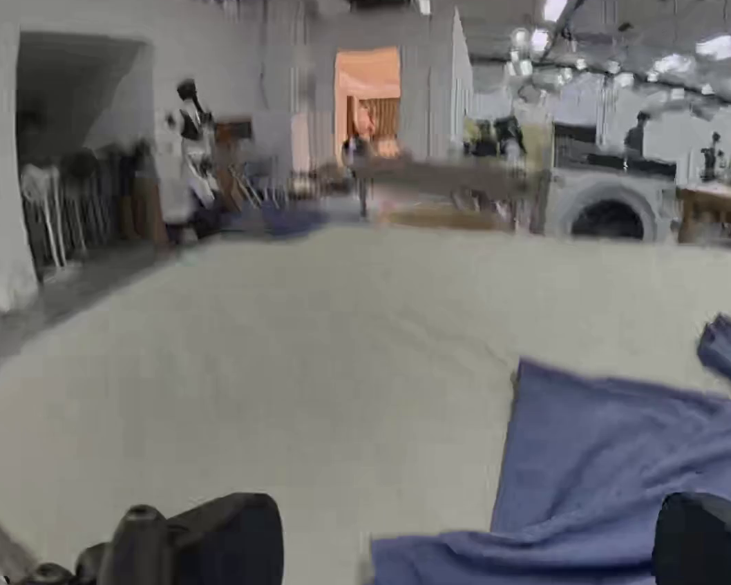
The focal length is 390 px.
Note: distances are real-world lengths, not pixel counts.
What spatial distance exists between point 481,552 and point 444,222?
1852 mm

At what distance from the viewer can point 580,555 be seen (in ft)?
0.602

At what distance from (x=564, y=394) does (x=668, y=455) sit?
12.6cm

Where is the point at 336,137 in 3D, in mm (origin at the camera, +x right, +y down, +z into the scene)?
(-572, -2617, 6428)

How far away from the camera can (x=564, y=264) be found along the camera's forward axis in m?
0.800

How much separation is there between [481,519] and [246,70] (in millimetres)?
6687

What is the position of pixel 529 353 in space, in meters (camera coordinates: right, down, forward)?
(0.201, 0.077, 0.453)

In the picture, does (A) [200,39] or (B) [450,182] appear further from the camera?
(A) [200,39]

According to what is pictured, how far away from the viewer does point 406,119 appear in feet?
19.868

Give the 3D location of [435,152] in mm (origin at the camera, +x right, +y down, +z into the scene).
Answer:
(1063, -2283, 6101)

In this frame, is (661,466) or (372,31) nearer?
(661,466)

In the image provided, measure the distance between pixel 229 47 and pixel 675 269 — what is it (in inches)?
248.37

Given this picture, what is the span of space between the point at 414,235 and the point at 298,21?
19.753 feet

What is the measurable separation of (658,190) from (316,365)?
5.289 feet

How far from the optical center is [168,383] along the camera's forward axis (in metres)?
0.444

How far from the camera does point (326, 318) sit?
1.915 feet

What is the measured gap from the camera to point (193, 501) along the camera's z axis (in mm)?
282

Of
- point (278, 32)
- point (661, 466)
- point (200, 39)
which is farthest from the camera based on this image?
point (278, 32)

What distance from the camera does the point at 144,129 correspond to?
424.4cm

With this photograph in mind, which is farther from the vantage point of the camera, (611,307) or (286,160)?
(286,160)

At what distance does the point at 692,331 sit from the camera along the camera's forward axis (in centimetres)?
46.3

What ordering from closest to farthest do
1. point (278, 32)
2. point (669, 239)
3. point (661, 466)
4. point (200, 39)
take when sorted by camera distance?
point (661, 466) → point (669, 239) → point (200, 39) → point (278, 32)

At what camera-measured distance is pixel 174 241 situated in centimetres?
364.0
